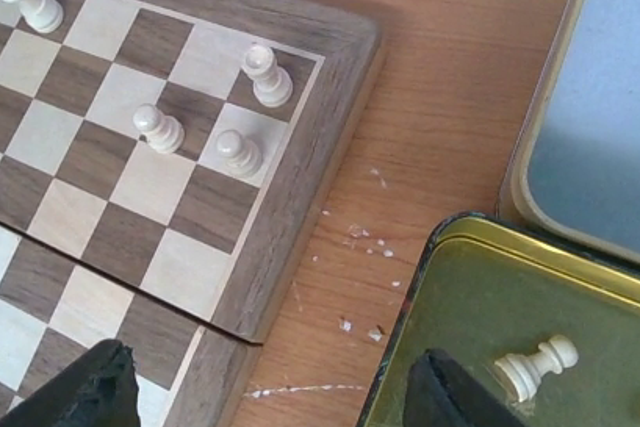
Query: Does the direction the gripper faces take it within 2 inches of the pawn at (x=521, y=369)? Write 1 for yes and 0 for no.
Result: 0
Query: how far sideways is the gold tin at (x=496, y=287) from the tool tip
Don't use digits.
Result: right three inches
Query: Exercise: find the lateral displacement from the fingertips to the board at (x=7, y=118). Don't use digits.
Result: left five inches
